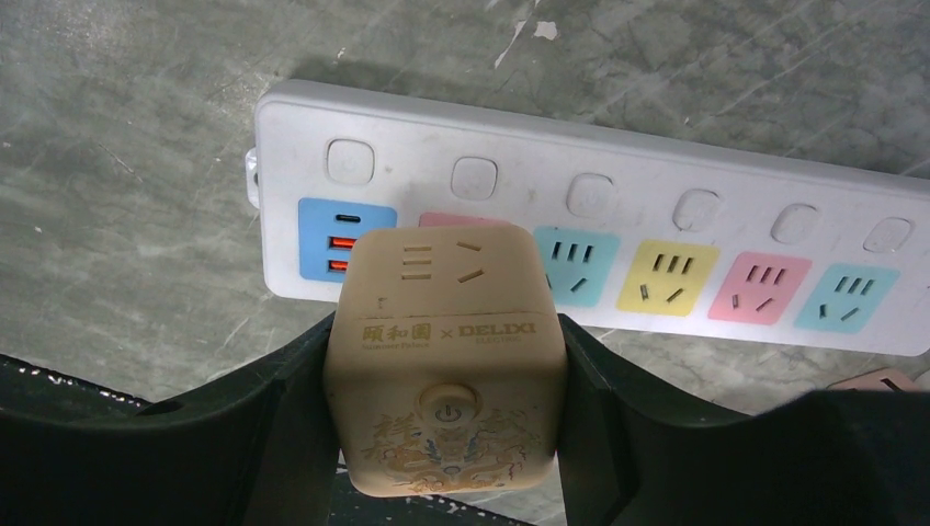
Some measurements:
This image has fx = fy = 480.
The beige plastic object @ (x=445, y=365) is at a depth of 4.1 inches.
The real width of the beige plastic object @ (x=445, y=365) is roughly 2.1 inches.
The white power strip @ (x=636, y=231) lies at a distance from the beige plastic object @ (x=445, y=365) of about 4.2 inches.
